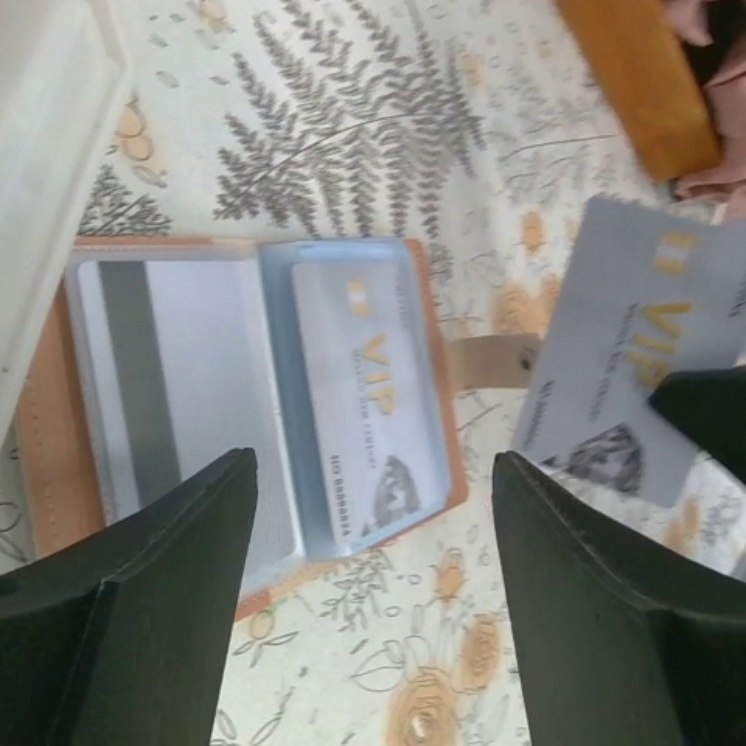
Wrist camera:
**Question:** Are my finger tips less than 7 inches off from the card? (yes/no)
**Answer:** Yes

